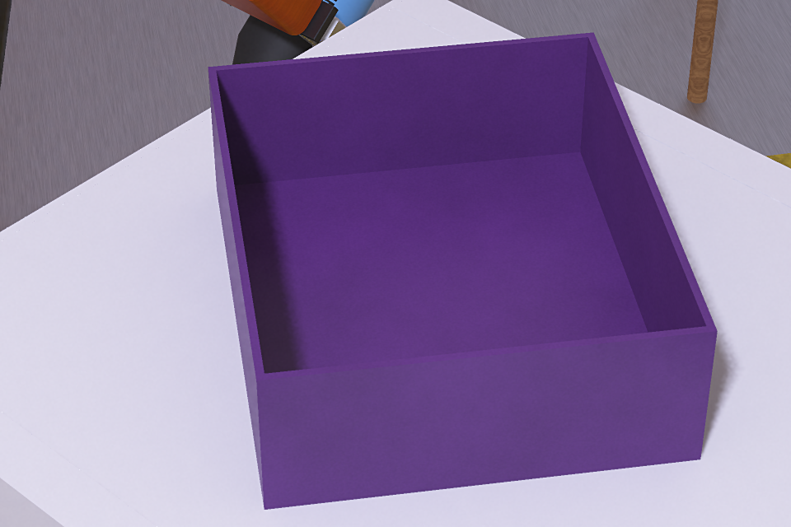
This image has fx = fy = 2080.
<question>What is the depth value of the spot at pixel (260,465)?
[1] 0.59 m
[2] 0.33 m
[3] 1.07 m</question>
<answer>[1] 0.59 m</answer>
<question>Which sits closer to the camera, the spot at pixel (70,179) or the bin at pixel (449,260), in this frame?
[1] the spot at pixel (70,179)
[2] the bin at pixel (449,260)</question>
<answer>[2] the bin at pixel (449,260)</answer>
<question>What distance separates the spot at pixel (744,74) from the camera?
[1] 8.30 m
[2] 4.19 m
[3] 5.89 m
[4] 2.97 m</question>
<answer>[4] 2.97 m</answer>
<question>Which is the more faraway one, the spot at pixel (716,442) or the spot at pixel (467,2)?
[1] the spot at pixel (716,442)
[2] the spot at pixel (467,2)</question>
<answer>[2] the spot at pixel (467,2)</answer>
